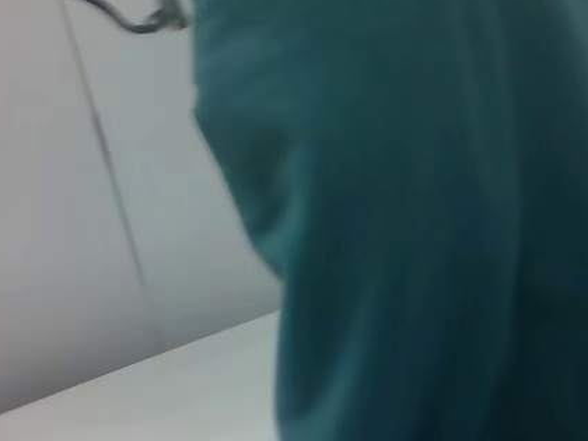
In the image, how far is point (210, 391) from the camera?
0.648 metres

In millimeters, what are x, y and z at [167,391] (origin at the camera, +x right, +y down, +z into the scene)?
(-99, 134, 674)

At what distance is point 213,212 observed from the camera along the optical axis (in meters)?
0.851

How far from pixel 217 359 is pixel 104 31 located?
32.2 centimetres

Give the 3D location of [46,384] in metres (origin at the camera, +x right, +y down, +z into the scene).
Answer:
(-0.222, 0.148, 0.790)

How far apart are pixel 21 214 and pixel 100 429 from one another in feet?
0.776

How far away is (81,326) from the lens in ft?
2.632

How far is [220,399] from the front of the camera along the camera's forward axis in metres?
0.625

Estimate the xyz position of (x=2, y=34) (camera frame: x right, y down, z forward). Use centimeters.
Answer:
(-25.4, -16.3, 76.7)

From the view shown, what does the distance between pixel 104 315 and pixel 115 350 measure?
0.035m

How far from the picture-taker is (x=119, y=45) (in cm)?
80.8

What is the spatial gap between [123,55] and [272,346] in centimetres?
31.0

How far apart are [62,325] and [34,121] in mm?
186

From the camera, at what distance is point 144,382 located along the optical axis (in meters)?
0.713

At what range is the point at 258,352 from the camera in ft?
2.340

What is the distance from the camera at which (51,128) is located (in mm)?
787

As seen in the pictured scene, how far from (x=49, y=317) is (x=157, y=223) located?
12.9 centimetres

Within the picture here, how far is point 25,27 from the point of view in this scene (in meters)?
0.775
